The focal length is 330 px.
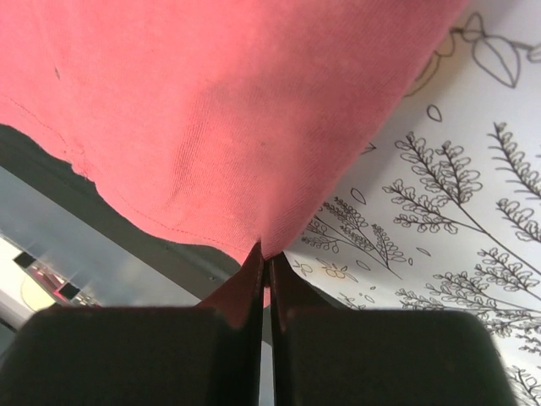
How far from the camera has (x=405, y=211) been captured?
10.2 cm

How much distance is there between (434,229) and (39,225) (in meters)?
0.433

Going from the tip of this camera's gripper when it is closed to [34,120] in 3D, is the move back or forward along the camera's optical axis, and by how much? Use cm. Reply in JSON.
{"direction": "forward", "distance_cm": 2.1}

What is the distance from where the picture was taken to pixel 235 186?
0.127 meters

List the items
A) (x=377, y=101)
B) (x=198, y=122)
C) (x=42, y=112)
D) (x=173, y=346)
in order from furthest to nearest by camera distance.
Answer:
(x=42, y=112) > (x=198, y=122) > (x=377, y=101) > (x=173, y=346)

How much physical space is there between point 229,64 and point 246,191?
48 mm

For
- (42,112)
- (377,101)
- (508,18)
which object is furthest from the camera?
(42,112)

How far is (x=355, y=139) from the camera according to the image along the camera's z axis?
91 mm

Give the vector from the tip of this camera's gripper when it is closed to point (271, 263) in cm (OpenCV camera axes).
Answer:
(0.2, 0.1, -3.3)

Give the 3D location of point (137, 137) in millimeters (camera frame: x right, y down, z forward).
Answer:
(-54, -28, 133)

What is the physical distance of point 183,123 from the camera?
4.53 inches

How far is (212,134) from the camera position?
114mm

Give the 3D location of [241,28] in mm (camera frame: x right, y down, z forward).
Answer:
(-7, -44, 82)

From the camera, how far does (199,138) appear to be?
116mm

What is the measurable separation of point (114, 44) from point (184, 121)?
33mm

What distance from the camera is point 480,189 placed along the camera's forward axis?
0.085 metres

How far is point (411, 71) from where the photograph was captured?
73 mm

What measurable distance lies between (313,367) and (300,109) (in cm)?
7.4

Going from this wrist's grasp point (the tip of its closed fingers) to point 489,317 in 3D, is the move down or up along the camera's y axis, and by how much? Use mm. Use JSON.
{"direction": "down", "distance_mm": 20}

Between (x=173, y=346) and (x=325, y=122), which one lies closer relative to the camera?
(x=173, y=346)

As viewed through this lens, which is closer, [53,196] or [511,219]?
[511,219]

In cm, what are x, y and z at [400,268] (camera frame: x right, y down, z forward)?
(4.8, 2.3, 12.2)

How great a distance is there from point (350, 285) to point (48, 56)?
15.8 centimetres

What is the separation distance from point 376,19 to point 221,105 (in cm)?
5.2

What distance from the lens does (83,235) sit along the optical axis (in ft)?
1.035

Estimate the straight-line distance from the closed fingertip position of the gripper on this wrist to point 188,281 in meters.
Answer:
0.126

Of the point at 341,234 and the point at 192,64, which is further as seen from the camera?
the point at 341,234
